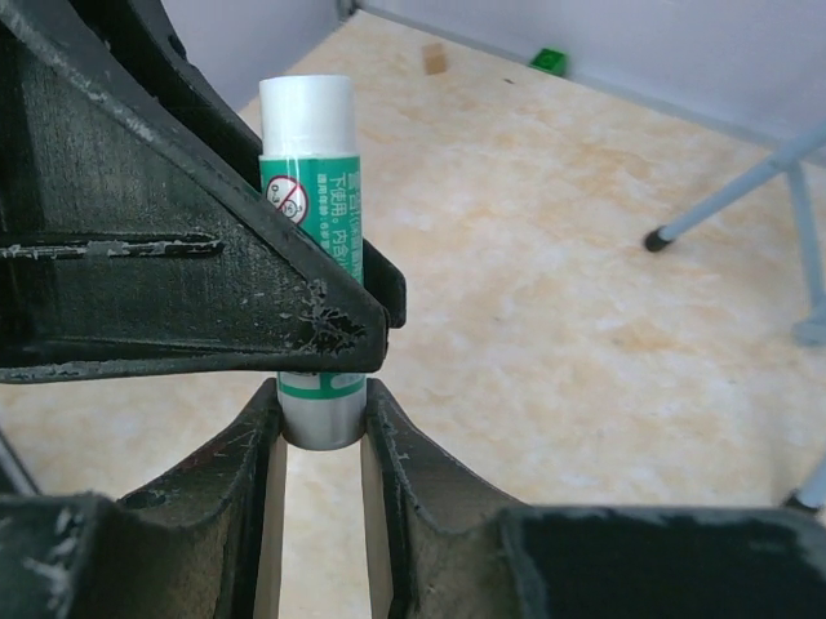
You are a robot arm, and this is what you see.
Query: Find the distance between the green toy block and the camera. Use centimetres. Return JSON.
Result: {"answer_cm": 66}
Query: 3 centimeters wide hole, the white cap @ <309, 129> pass or not
Return JSON.
Result: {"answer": true}
Query: How far is the white cap @ <309, 129> from me, looking through this camera in centimetres? Return JSON.
Result: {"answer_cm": 10}
